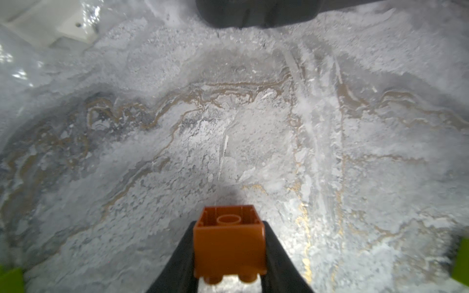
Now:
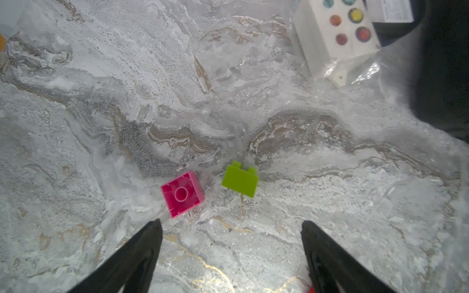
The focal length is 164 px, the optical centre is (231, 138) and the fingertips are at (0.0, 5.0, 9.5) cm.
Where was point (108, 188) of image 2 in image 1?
out of view
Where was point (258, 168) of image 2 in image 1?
[20, 250]
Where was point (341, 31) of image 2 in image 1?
out of view
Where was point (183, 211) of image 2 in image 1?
out of view
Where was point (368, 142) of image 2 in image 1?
[170, 98]
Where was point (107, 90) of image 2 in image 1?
out of view
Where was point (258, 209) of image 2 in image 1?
out of view
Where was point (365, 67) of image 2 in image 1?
out of view
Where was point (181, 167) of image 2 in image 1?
out of view
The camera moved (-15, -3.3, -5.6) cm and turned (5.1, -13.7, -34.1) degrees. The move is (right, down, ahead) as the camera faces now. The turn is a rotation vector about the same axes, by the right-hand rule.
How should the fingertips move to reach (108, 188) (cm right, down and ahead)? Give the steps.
Match in image 1: out of view, so can't triangulate
Estimated depth ≈ 18.7 cm
Right of the camera ≈ -14.0 cm
Down from the camera ≈ 5.3 cm
Offset = (right, down, depth) - fingertips = (-14.0, 5.3, 18.7) - (0.0, 5.0, 9.5) = (-14.0, 0.3, 9.2) cm
Would closing now pinch that exact spot? no
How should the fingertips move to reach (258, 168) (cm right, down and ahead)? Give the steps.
Match in image 1: (20, 250)
Lens distortion: small
Without the rotation = (20, 250) rotated by (-5.1, 13.7, 34.1) degrees = (75, 140)
Disparity in x = 75 - 258 = -183 px
Pixels from centre = 75 - 231 = -156 px
Depth = (focal length · move right - pixels from centre · move ahead) / disparity = (164 · (-15) - (-156) · (-5.6)) / (-183) = (-2460 - 873.6) / (-183) = -3333.6 / (-183) = 18.2 cm
Right of the camera ≈ 3.1 cm
Down from the camera ≈ 3.1 cm
Offset = (right, down, depth) - fingertips = (3.1, 3.1, 18.2) - (0.0, 5.0, 9.5) = (3.1, -1.9, 8.7) cm
Would closing now pinch that exact spot? no
